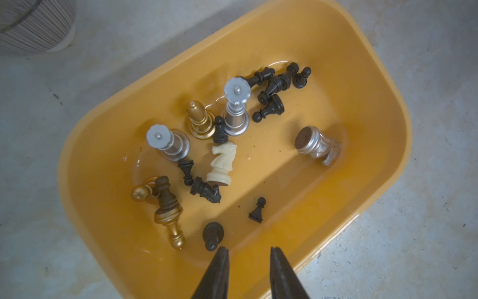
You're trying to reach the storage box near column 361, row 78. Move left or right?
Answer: right
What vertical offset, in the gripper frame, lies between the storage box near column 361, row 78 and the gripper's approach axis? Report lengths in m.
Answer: up: 0.079
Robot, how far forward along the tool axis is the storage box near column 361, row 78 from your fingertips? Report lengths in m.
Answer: 0.098
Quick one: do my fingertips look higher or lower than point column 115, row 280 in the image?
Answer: higher
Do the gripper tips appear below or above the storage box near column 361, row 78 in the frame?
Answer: below
